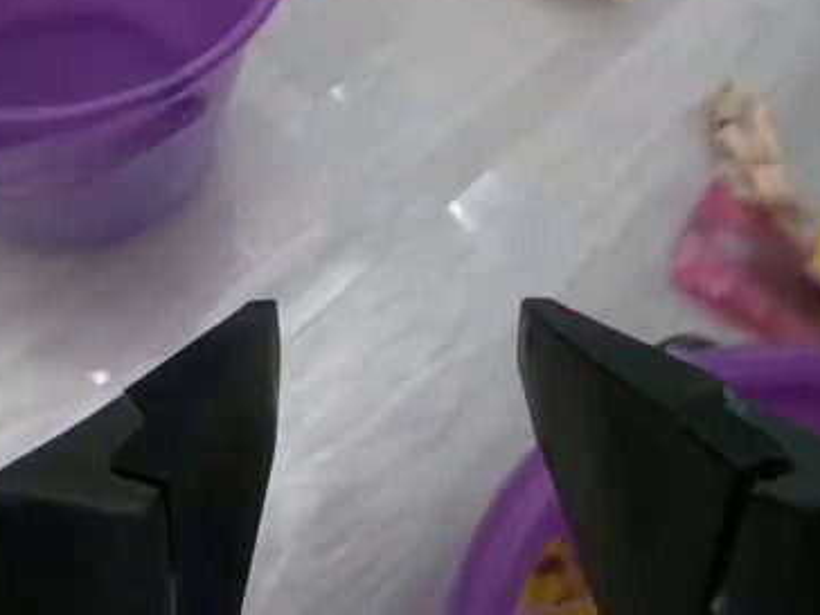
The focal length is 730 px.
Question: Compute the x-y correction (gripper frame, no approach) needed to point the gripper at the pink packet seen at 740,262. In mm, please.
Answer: The gripper should go 165 millimetres right and 70 millimetres down.

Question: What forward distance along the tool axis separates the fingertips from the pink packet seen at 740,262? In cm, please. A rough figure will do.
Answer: Roughly 19 centimetres.

